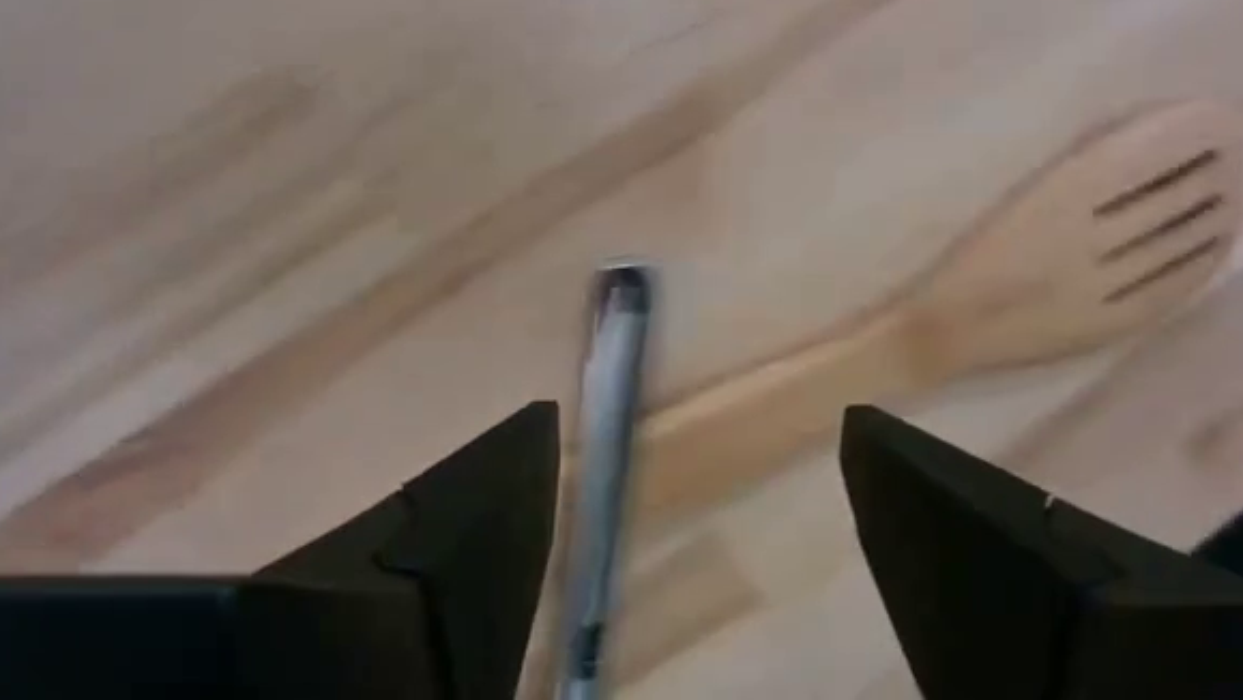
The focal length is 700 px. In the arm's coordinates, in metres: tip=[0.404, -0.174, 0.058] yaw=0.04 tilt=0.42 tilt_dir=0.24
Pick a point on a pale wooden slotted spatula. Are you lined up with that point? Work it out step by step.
Pale wooden slotted spatula: at (1059, 271)
Going straight down, the gripper lands at: (576, 339)
Offset right in the image: about 0.143 m
Offset up in the image: about 0.006 m
Image right, in the arm's axes = (cos(yaw), sin(yaw)) = (cos(0.04), sin(0.04)) = (0.999, 0.040)
Image up, in the arm's axes = (-sin(yaw), cos(yaw)) = (-0.040, 0.999)
Move = offset right * image right + offset up * image up = 0.143 * (0.999, 0.040) + 0.006 * (-0.040, 0.999) = (0.143, 0.012) m
New position = tip + move = (0.404, -0.174) + (0.143, 0.012) = (0.547, -0.162) m
Length of the move = sqrt(0.143^2 + 0.012^2) = 0.144 m
Lined up (within 0.02 m)? 0.144 >= 0.02, so no
